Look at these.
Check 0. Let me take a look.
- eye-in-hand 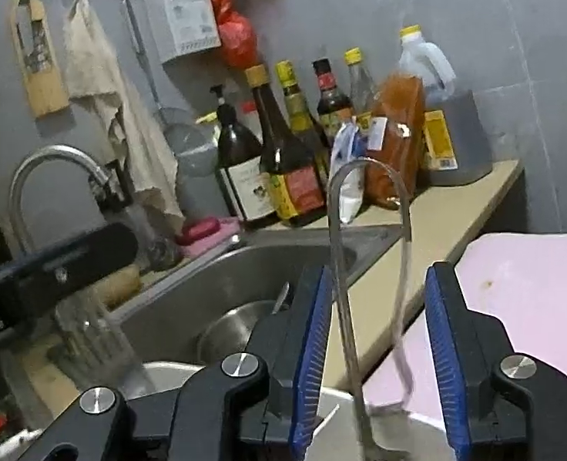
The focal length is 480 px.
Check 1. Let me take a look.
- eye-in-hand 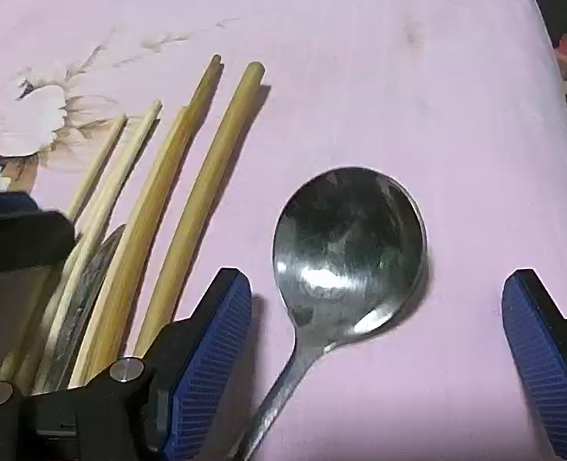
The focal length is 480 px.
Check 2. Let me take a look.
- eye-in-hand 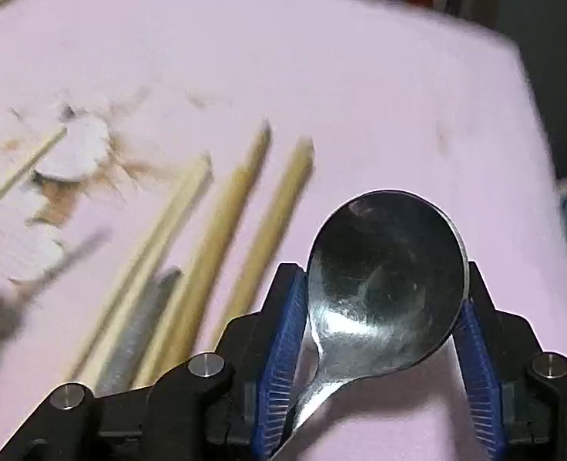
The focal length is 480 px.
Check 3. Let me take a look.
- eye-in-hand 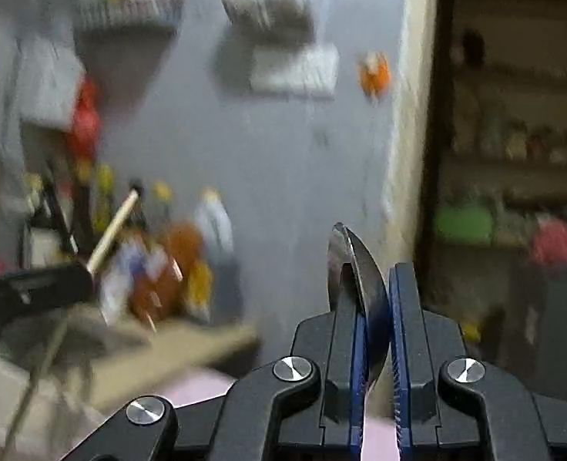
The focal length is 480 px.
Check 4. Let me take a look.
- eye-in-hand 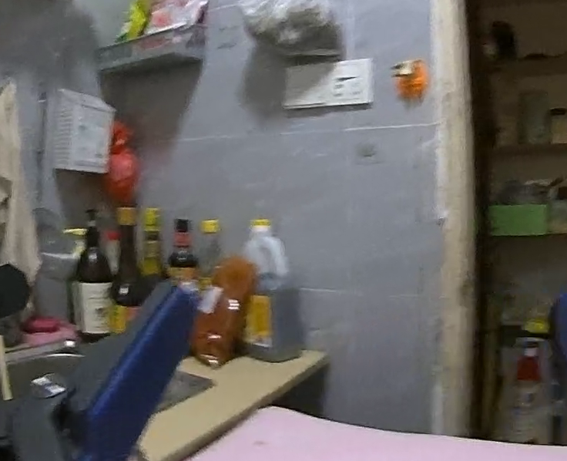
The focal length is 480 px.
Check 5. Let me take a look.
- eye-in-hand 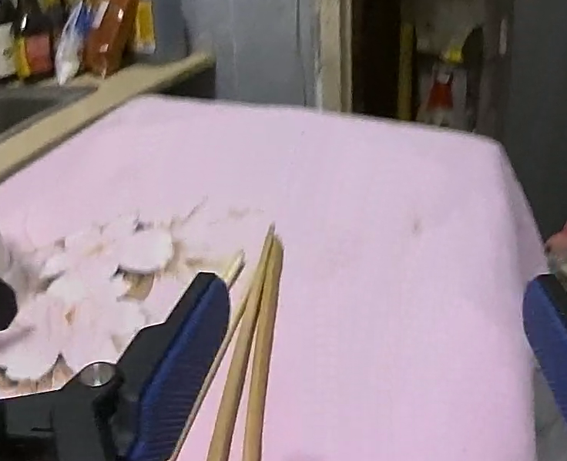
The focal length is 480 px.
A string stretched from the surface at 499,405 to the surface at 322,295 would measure 122 mm.
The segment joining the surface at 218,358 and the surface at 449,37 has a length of 1956 mm.
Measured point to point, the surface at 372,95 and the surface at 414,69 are 778 mm apart.
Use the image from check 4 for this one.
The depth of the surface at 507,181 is 1853 mm.
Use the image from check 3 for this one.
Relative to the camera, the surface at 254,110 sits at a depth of 914 mm.
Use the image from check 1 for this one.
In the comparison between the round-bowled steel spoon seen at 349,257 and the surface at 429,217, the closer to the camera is the round-bowled steel spoon seen at 349,257.
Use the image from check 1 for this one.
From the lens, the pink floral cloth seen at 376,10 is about 223 mm away.
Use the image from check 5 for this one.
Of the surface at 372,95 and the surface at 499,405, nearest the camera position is the surface at 499,405.
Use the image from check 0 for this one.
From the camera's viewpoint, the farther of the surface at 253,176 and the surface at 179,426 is the surface at 253,176.
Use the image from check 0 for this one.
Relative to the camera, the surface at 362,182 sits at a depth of 719 mm.
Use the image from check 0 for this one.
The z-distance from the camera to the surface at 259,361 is 85 mm.
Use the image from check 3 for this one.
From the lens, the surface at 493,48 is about 1913 mm away.
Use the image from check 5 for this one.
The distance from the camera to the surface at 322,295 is 280 mm.
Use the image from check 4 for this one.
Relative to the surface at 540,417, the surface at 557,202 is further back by 225 mm.
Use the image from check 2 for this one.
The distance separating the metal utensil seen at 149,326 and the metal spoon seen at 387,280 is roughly 95 mm.
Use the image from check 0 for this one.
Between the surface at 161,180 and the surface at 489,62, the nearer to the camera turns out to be the surface at 489,62.
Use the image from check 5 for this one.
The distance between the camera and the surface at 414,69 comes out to 1791 mm.
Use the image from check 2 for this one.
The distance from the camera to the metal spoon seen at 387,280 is 105 mm.
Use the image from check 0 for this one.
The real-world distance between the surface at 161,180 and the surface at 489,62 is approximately 566 mm.
